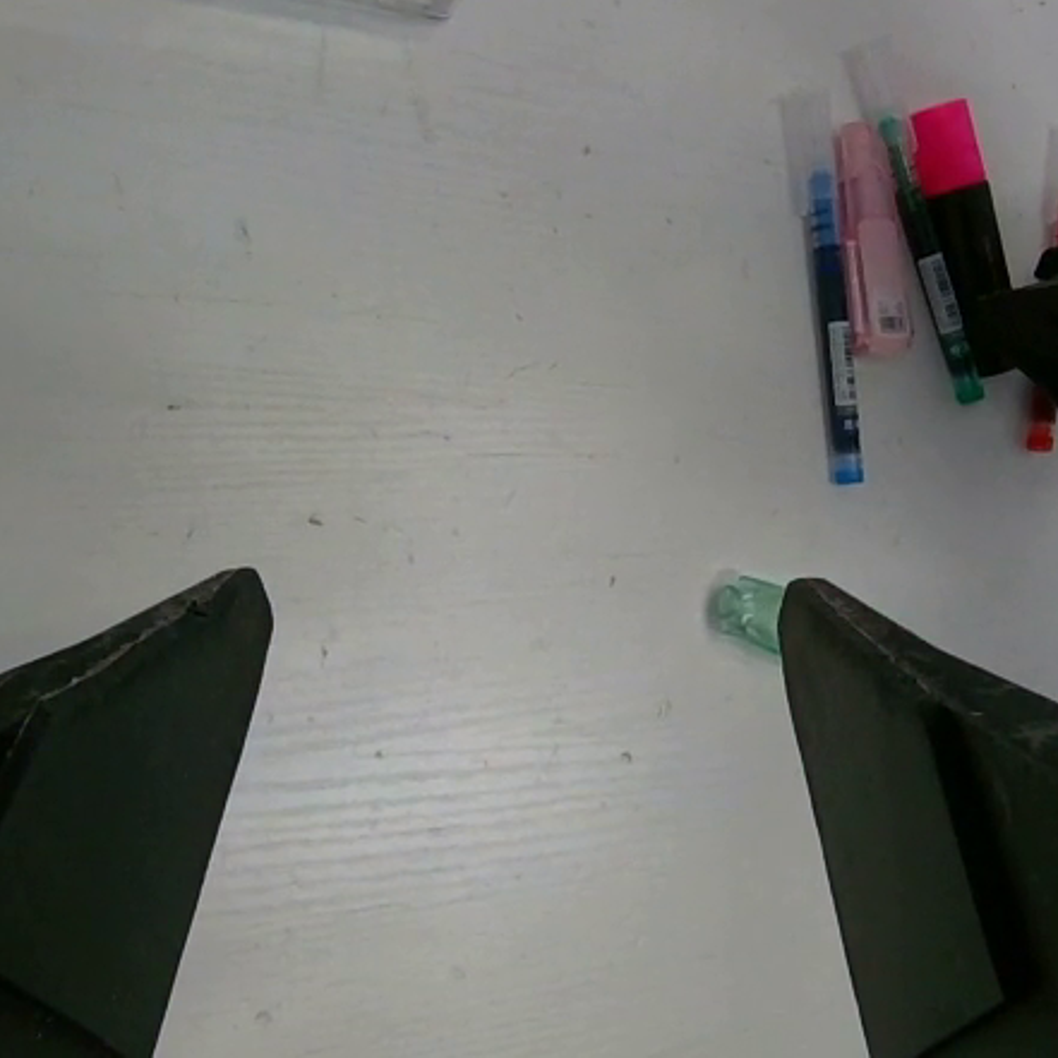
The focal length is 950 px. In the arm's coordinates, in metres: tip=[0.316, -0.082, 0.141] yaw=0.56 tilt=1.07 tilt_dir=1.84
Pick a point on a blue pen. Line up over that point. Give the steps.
Blue pen: pixel (807, 109)
Where the gripper would land: (332, 597)
Gap right in the picture ≈ 0.165 m
Gap up in the picture ≈ 0.176 m
Picture right, in the arm's axes = (cos(yaw), sin(yaw)) = (cos(0.56), sin(0.56)) = (0.847, 0.531)
Picture up, in the arm's axes = (-sin(yaw), cos(yaw)) = (-0.531, 0.847)
Move = gap right · picture right + gap up · picture up = 0.165 · (0.847, 0.531) + 0.176 · (-0.531, 0.847) = (0.046, 0.237) m
Target = tip + move = (0.316, -0.082) + (0.046, 0.237) = (0.362, 0.155) m
Distance to move = √(0.046² + 0.237²) = 0.241 m
Already lined up (within 0.02 m)? 0.241 ≥ 0.02, so no
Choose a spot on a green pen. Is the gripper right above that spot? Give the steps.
Green pen: pixel (867, 61)
Where the gripper would land: (332, 597)
Gap right in the picture ≈ 0.194 m
Gap up in the picture ≈ 0.202 m
Picture right, in the arm's axes = (cos(yaw), sin(yaw)) = (cos(0.56), sin(0.56)) = (0.847, 0.531)
Picture up, in the arm's axes = (-sin(yaw), cos(yaw)) = (-0.531, 0.847)
Move = gap right · picture right + gap up · picture up = 0.194 · (0.847, 0.531) + 0.202 · (-0.531, 0.847) = (0.057, 0.274) m
Target = tip + move = (0.316, -0.082) + (0.057, 0.274) = (0.373, 0.192) m
Distance to move = √(0.057² + 0.274²) = 0.280 m
Lined up (within 0.02 m)? 0.280 ≥ 0.02, so no
